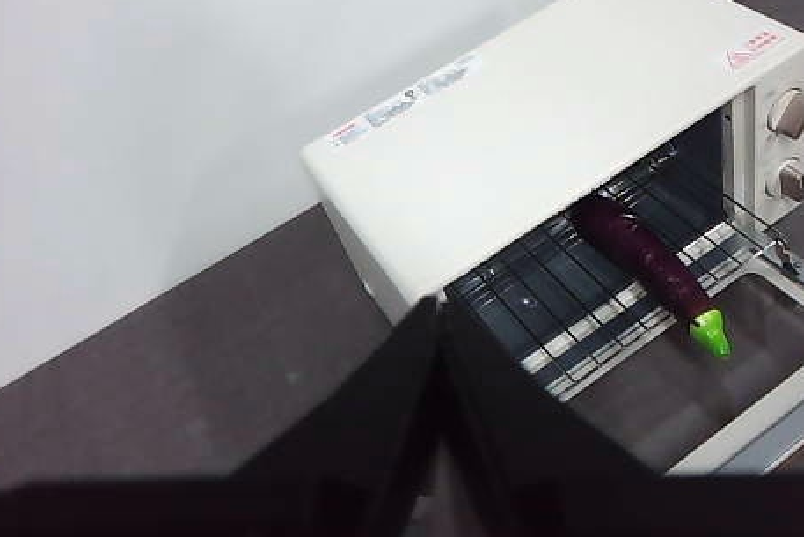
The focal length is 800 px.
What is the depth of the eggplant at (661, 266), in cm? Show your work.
Physical size ≈ 3.4 cm
Edges: (644, 286), (675, 252)
Apparent size = sqrt((675 - 644)^2 + (286 - 252)^2) = 46 px
Distance = focal length * physical size / apparent size = 800 * 3.4 / 46 = 59.1 cm
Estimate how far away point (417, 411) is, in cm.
9.7
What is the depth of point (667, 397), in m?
0.644
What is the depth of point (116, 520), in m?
0.054
